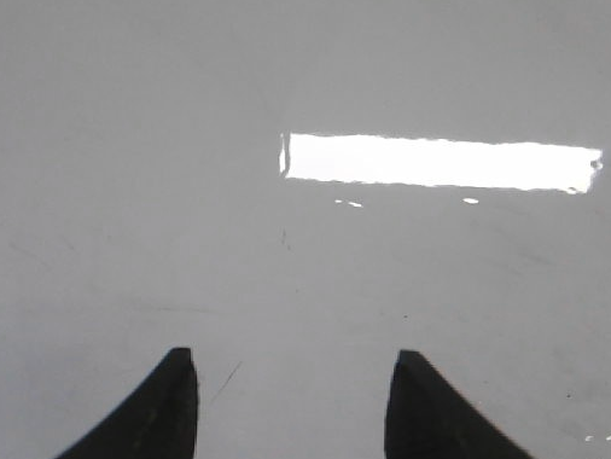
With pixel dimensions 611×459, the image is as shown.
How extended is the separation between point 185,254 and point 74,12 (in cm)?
11.4

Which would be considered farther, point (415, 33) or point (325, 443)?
point (415, 33)

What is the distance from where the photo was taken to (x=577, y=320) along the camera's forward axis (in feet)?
0.785

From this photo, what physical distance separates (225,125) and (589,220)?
0.517 feet

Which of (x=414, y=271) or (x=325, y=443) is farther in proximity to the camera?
(x=414, y=271)

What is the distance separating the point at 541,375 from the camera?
0.758ft

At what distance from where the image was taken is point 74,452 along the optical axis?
0.247ft

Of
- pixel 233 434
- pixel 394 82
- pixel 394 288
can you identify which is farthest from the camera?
pixel 394 82

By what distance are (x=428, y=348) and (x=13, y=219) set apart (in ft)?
0.534

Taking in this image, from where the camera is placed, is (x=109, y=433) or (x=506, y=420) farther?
(x=506, y=420)

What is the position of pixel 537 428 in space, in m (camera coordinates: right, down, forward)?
(0.086, 0.073, 0.224)

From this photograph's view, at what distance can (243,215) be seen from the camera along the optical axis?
0.766ft

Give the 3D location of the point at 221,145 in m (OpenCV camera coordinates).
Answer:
(-0.034, -0.034, 0.241)

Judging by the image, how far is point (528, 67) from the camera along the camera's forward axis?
273mm

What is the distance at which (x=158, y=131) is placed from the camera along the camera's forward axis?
0.783 feet

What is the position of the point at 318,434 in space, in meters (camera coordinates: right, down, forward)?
(0.004, 0.073, 0.214)

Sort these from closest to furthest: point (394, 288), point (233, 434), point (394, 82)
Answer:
1. point (233, 434)
2. point (394, 288)
3. point (394, 82)

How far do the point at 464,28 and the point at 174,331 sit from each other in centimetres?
18.6

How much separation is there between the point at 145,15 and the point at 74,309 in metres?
0.127

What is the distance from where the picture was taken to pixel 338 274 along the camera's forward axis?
0.232 metres

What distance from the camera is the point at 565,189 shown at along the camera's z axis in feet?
0.842

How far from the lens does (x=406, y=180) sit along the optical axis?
247mm
